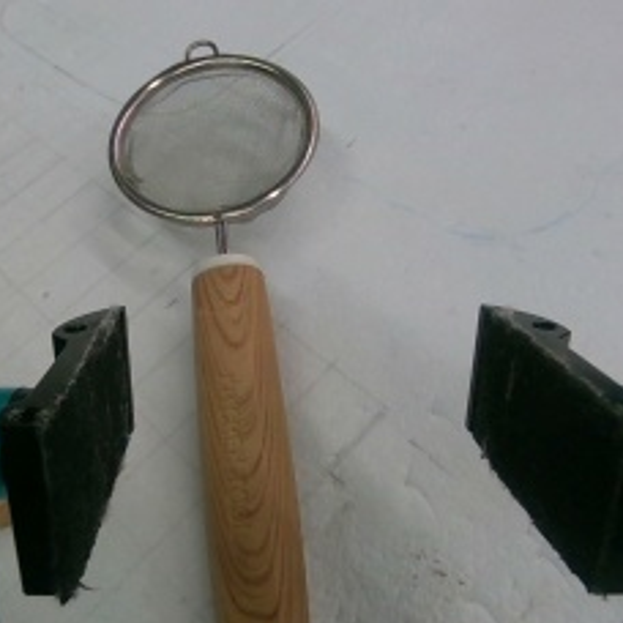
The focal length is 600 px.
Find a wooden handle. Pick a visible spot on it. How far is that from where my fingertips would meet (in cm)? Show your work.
Where the fingertips would meet: pixel (287, 360), depth ≈ 11.2 cm
Wooden handle: pixel (255, 512), depth ≈ 13.4 cm
Ahead = object depth - fingertip depth = 13.4 - 11.2 = 2.2 cm
Right of the fingertips ≈ -0.6 cm
Down from the fingertips ≈ 3.5 cm
Straight-line distance = √(ahead² + right² + down²) = √(2.2² + (-0.6)² + 3.5²) = 4.2 cm
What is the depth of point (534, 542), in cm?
14.0
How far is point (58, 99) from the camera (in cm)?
25.1
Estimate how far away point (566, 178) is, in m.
0.19
